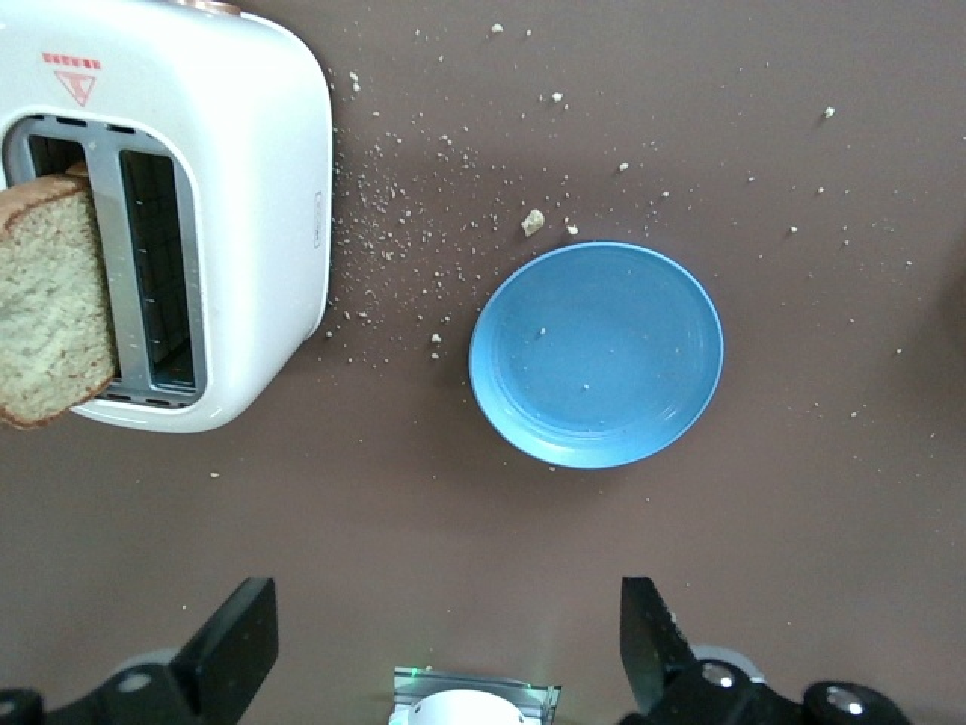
Teleop here, how wide is the blue plate seen at (598, 343) so I can set the jaws?
A. 9.7 cm
B. 19.6 cm
B
